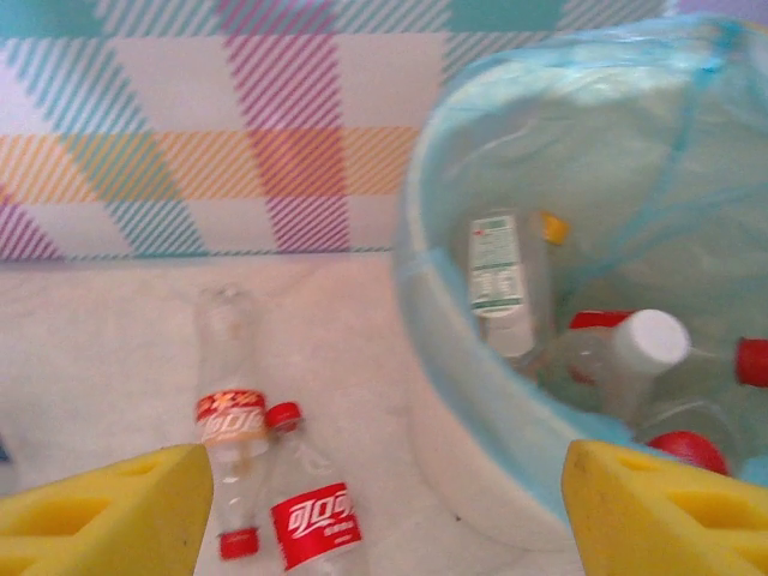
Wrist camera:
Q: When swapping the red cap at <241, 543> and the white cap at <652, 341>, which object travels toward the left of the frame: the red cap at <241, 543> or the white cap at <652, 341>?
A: the white cap
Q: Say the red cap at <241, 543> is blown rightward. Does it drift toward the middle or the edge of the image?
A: the middle
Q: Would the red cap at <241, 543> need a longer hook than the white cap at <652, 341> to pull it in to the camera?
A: yes
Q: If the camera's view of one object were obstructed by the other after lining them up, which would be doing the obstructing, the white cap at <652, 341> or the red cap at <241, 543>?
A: the white cap
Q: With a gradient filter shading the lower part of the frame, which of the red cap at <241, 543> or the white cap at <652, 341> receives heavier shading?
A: the red cap
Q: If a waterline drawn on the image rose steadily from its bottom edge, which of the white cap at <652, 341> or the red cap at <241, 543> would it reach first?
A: the red cap
